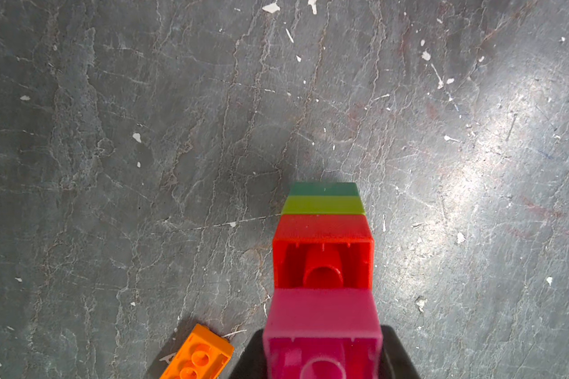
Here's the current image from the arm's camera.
Prompt: If a lamp at the camera lit two equally pale objects, which would get more light, the pink square plastic brick at pixel (x=322, y=329) or the orange lego brick at pixel (x=203, y=357)?
Response: the pink square plastic brick

Prompt: Pulled directly away from the camera, would the pink square plastic brick at pixel (x=322, y=329) lead the way ahead of the orange lego brick at pixel (x=203, y=357)?
Response: no

Prompt: Sweeping the pink square plastic brick at pixel (x=322, y=329) closer to the orange lego brick at pixel (x=203, y=357): fingers go on which side of the pink square plastic brick at pixel (x=322, y=329), right or left, in the camera view?
Response: right

Prompt: A bar sliding in from the right side of the image would reach which one last, the pink square plastic brick at pixel (x=322, y=329) or the orange lego brick at pixel (x=203, y=357)?
Response: the orange lego brick

